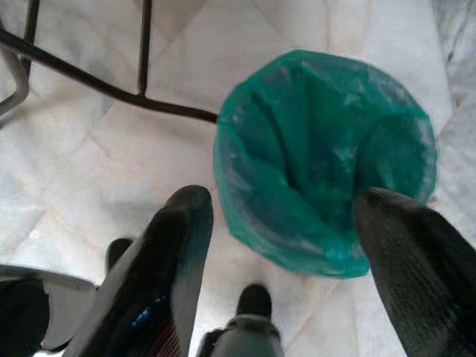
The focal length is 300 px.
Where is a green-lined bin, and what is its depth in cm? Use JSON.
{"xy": [320, 163], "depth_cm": 58.2}
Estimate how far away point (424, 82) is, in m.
0.691
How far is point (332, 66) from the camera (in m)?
0.396
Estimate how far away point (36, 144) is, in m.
0.708
